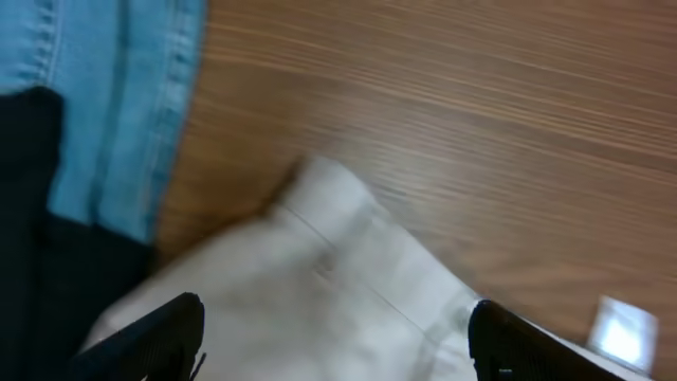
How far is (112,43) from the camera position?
20.4 cm

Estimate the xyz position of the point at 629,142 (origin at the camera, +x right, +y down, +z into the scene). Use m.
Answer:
(0.216, -0.037, 0.253)

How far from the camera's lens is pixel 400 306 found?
0.24 m

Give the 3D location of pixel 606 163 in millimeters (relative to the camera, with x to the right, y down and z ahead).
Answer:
(197, -21, 251)

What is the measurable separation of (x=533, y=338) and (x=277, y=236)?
18.2 cm

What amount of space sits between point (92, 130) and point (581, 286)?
348mm

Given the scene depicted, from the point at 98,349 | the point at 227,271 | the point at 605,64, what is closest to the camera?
the point at 98,349

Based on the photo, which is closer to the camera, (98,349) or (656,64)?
(98,349)

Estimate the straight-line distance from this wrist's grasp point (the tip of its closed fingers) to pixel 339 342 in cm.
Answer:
15.7

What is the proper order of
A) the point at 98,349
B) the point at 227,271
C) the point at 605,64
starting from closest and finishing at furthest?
the point at 98,349
the point at 227,271
the point at 605,64

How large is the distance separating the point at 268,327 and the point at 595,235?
0.24 metres

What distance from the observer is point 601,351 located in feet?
0.83

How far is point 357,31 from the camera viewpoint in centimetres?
23.5

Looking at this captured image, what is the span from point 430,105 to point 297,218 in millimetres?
121

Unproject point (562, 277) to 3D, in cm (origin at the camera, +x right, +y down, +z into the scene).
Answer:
(16.3, 6.3, 24.9)

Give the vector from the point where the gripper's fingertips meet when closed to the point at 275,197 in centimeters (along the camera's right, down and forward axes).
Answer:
(-4.2, -3.0, 13.6)

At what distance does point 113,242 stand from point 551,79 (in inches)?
12.51

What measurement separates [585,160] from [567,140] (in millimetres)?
20

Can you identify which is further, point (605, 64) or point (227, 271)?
point (605, 64)

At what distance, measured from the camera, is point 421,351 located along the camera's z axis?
241mm

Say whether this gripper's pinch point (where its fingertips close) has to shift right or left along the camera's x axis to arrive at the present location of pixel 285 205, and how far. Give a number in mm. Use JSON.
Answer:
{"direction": "left", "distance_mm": 36}

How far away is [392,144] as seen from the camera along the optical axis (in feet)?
0.78

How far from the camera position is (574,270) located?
0.821 ft

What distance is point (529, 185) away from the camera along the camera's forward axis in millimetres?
247

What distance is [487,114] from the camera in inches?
9.57

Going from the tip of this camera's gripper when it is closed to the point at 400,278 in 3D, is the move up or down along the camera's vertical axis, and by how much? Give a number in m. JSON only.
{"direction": "down", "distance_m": 0.027}
